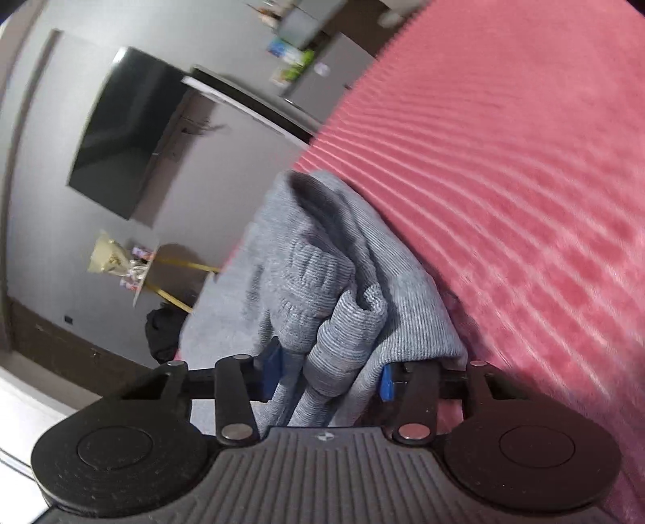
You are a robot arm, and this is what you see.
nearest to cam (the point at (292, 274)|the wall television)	the point at (292, 274)
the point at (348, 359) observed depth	11 cm
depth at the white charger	not in the image
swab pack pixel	not in view
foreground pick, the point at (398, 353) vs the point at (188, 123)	the point at (398, 353)
